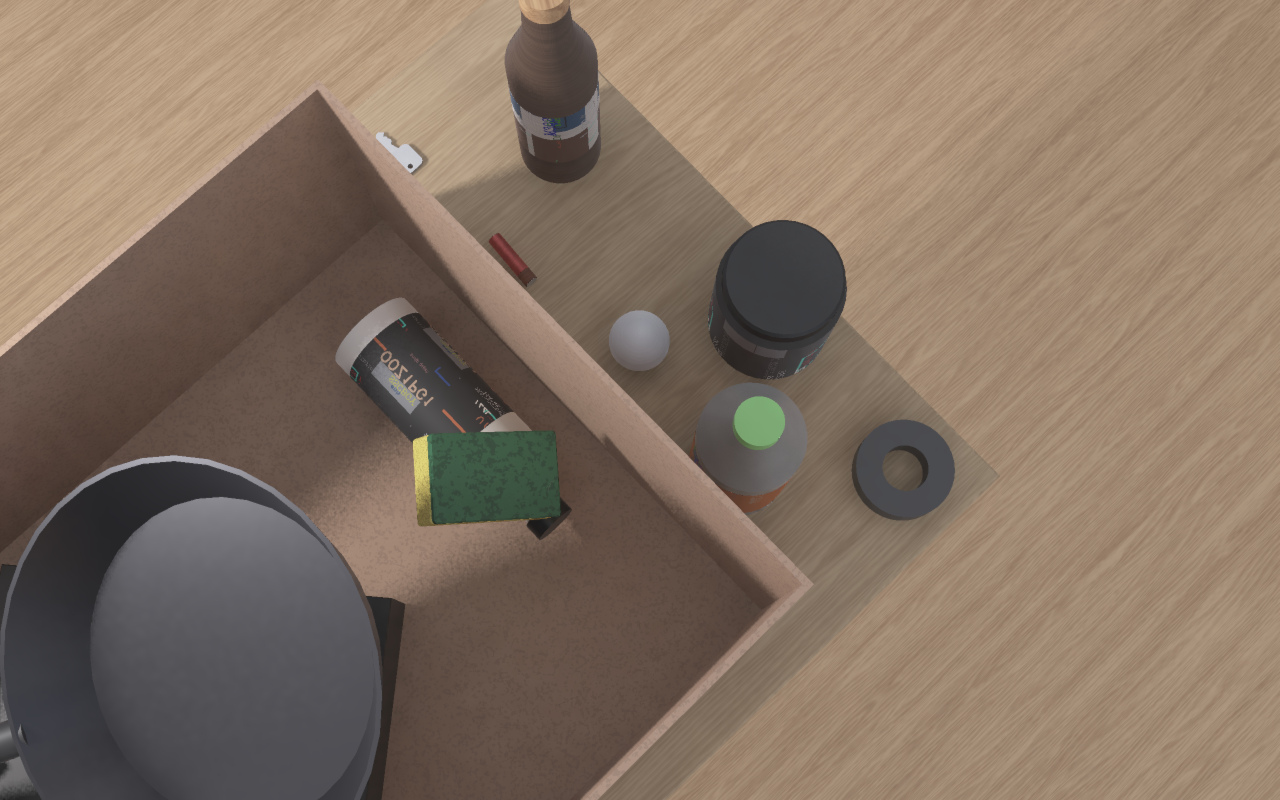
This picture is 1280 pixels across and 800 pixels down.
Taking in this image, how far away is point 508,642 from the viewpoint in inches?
36.52

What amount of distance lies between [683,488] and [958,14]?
1444mm

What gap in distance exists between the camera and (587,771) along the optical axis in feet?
2.986

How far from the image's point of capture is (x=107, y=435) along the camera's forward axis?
0.922m

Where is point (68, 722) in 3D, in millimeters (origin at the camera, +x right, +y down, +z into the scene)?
(-328, 185, 781)

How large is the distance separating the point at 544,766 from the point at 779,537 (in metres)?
0.223

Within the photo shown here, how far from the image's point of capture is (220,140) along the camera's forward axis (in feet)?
6.458

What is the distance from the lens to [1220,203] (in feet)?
6.453

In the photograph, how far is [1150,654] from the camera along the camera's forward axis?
1827 mm

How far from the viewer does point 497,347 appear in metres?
0.972

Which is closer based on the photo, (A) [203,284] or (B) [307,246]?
(A) [203,284]

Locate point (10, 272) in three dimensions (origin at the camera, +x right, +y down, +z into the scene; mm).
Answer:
(-890, -180, 1922)

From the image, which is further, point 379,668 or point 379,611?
point 379,611

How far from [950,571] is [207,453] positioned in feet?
3.834

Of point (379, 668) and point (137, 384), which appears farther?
point (137, 384)

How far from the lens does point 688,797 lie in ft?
5.841

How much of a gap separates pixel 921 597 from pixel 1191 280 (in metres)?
0.606

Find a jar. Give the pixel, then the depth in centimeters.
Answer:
(776, 299), 87.2 centimeters
